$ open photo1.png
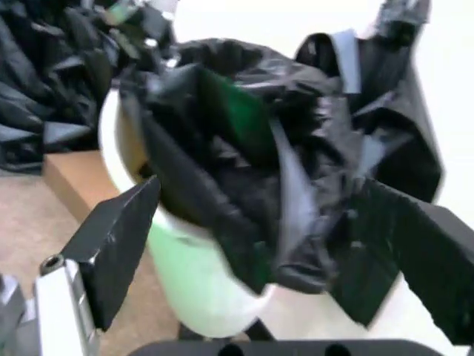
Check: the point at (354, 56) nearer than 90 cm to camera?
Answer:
Yes.
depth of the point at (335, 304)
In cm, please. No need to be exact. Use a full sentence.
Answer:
Seen from the camera, the point at (335, 304) lies at a depth of 51 cm.
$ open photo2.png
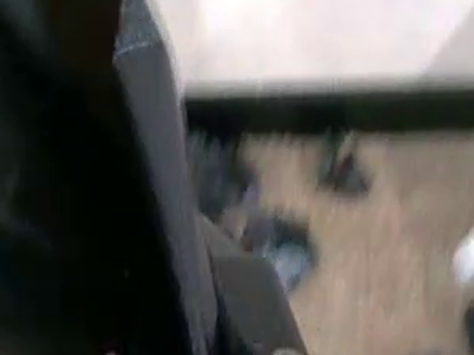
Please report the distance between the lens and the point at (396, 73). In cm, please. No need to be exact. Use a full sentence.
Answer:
The point at (396, 73) appears at a camera distance of 54 cm.
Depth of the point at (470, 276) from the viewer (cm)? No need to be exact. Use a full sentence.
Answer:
The point at (470, 276) has a depth from the camera of 51 cm.
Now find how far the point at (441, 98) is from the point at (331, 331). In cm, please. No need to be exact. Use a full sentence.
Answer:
From the point at (331, 331) to the point at (441, 98) it is 22 cm.
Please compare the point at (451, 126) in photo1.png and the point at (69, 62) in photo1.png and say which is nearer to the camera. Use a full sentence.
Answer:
Of the point at (451, 126) in photo1.png and the point at (69, 62) in photo1.png, the one in front from the camera's view is the point at (451, 126) in photo1.png.
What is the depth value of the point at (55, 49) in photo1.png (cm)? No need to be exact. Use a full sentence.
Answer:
The z-distance from the camera to the point at (55, 49) in photo1.png is 66 cm.
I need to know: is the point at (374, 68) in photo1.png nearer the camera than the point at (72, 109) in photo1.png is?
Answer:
Yes.
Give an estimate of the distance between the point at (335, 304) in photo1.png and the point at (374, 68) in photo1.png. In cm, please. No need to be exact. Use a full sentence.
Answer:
A straight line from the point at (335, 304) in photo1.png to the point at (374, 68) in photo1.png would be 36 cm long.
